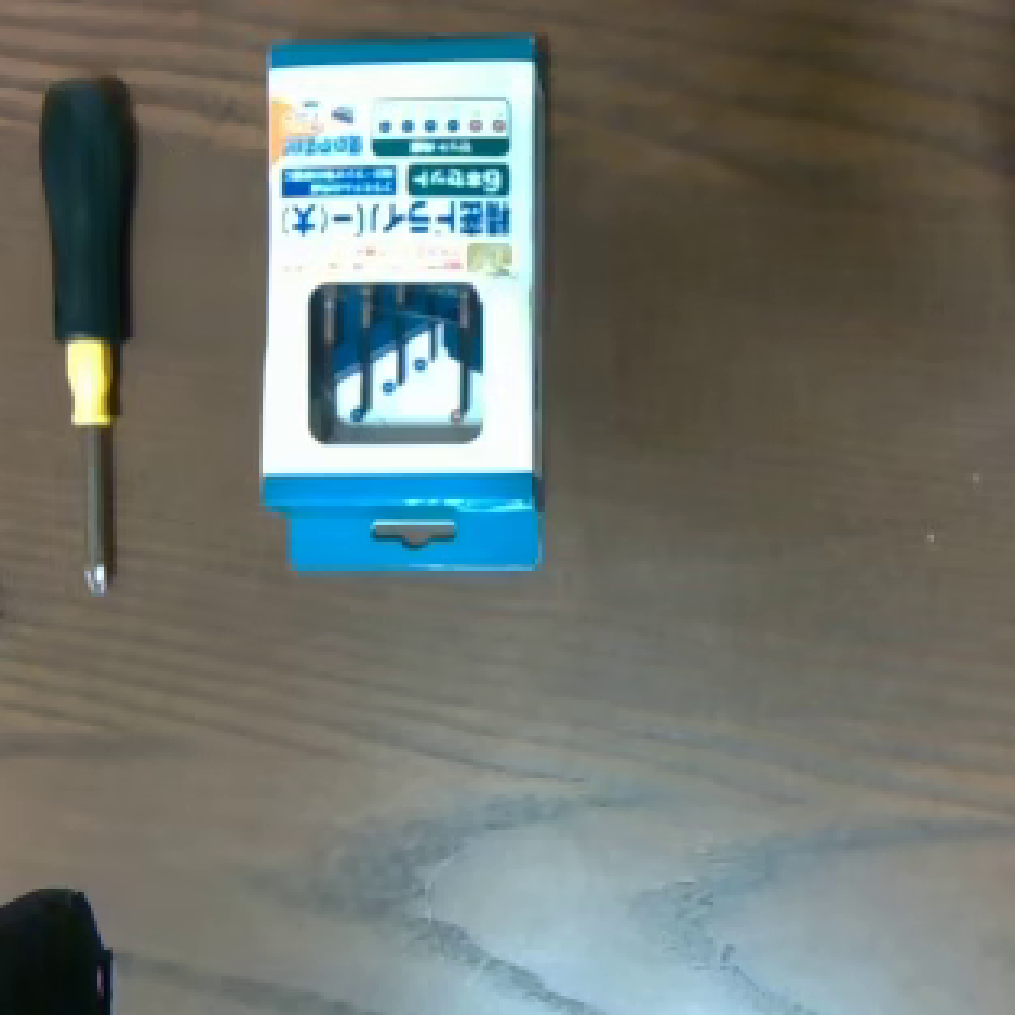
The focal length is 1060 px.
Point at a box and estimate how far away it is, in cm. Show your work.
Position in the image: (403, 115)
Edges: (267, 303), (536, 303)
Apparent span = 536 − 267 = 269 px
True span ≈ 7.5 cm
Distance = focal length × true span / apparent span = 1060 × 7.5 / 269 = 29.6 cm
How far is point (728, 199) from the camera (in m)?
0.311
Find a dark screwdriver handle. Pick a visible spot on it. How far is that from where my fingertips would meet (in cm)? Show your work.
Where the fingertips would meet: pixel (607, 957), depth ≈ 9.5 cm
Dark screwdriver handle: pixel (85, 111), depth ≈ 30.7 cm
Forward = object depth − fingertip depth = 30.7 − 9.5 = 21.2 cm
Right of the fingertips ≈ -15.5 cm
Down from the fingertips ≈ -17.3 cm
Total distance = √(forward² + right² + down²) = √(21.2² + (-15.5)² + (-17.3)²) = 31.4 cm
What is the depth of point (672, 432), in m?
0.311
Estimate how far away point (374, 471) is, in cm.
29.1
